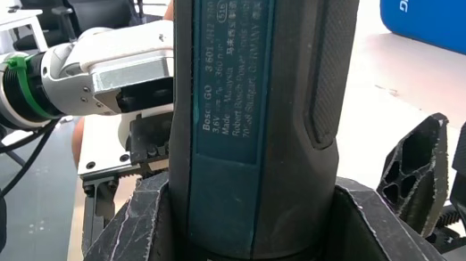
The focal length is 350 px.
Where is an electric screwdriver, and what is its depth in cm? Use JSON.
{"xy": [266, 2], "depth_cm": 5.7}
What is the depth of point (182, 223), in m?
0.076
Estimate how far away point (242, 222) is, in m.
0.069
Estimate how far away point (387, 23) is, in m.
0.621
